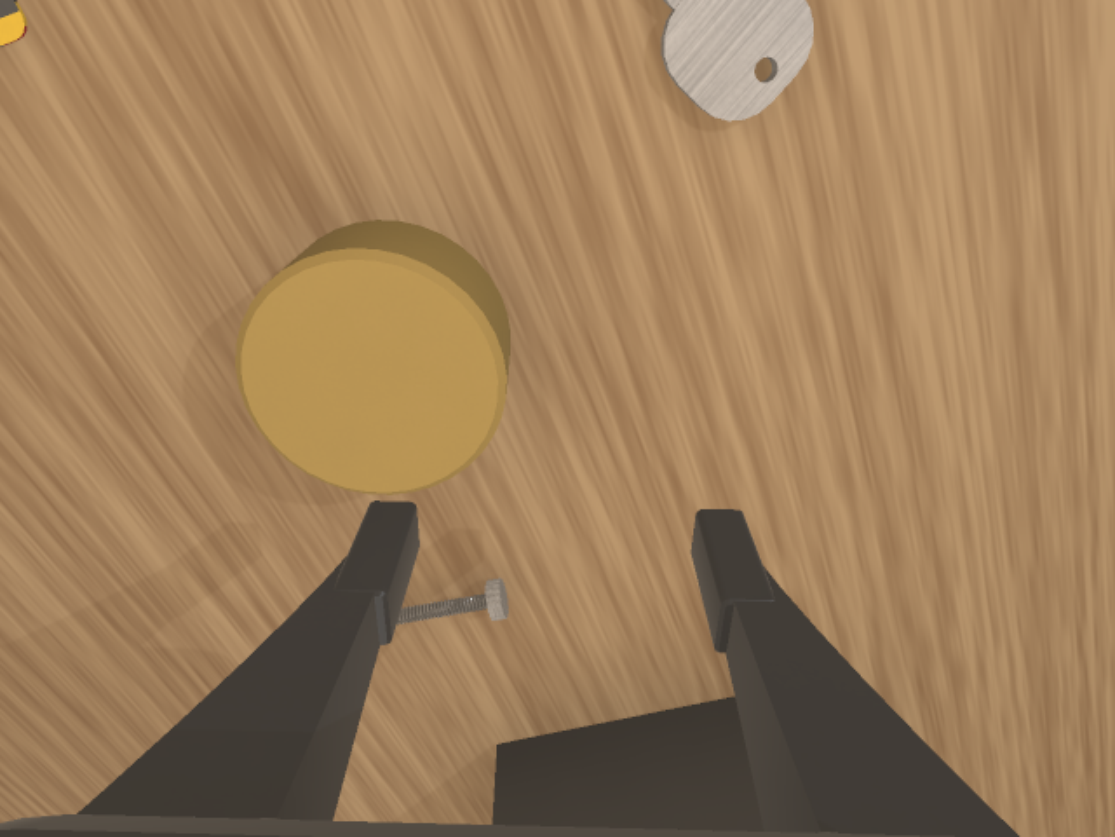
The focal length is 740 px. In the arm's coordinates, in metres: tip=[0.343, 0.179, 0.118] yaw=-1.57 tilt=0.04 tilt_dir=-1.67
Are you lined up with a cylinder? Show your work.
Cylinder: at (377, 358)
Spot straight below the gripper: (550, 391)
Offset right in the image ≈ -0.030 m
Offset up in the image ≈ 0.017 m
Image right, in the arm's axes = (cos(yaw), sin(yaw)) = (cos(-1.57), sin(-1.57)) = (0.001, -1.000)
Image up, in the arm's axes = (-sin(yaw), cos(yaw)) = (1.000, 0.001)
Move = offset right × image right + offset up × image up = -0.030 × (0.001, -1.000) + 0.017 × (1.000, 0.001) = (0.017, 0.030) m
New position = tip + move = (0.343, 0.179) + (0.017, 0.030) = (0.360, 0.209) m
Length of the move = √(0.017² + 0.030²) = 0.034 m
Lined up (within 0.02 m)? 0.034 ≥ 0.02, so no
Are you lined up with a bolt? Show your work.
Bolt: at (462, 604)
Spot straight below the gripper: (550, 391)
Offset right in the image ≈ -0.020 m
Offset up in the image ≈ -0.053 m
Image right, in the arm's axes = (cos(yaw), sin(yaw)) = (cos(-1.57), sin(-1.57)) = (0.001, -1.000)
Image up, in the arm's axes = (-sin(yaw), cos(yaw)) = (1.000, 0.001)
Move = offset right × image right + offset up × image up = -0.020 × (0.001, -1.000) + (-0.053) × (1.000, 0.001) = (-0.053, 0.020) m
New position = tip + move = (0.343, 0.179) + (-0.053, 0.020) = (0.290, 0.199) m
Length of the move = √((-0.053)² + 0.020²) = 0.057 m
Lined up (within 0.02 m)? 0.057 ≥ 0.02, so no
